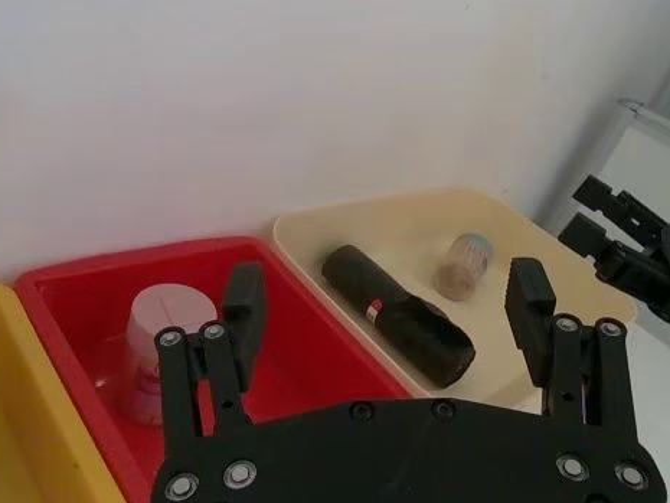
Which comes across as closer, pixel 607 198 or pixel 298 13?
pixel 607 198

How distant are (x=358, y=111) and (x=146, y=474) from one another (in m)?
0.322

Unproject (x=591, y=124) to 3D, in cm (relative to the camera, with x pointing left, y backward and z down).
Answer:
(-38.1, -81.1, -18.8)

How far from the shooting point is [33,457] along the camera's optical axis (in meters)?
0.326

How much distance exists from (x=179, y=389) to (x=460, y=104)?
0.502 m

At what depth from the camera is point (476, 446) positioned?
4.23 inches

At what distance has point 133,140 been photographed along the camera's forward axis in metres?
0.359

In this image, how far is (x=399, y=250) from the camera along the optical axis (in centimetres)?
68.4

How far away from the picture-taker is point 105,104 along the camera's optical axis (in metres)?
0.331

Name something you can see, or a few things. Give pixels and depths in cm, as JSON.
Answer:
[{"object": "garbage bag", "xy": [408, 322], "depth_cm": 53.7}, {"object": "small jar", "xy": [466, 263], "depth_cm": 64.6}]

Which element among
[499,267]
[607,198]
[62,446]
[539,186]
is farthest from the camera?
[539,186]

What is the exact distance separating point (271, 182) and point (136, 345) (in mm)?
184

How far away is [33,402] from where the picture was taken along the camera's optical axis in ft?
1.013

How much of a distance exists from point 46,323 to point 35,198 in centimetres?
7.3

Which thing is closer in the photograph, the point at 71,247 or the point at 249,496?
the point at 249,496

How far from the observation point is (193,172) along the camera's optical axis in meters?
0.409

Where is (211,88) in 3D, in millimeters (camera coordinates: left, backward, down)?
(81, -375, -108)

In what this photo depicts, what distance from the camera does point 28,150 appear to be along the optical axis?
0.316 metres
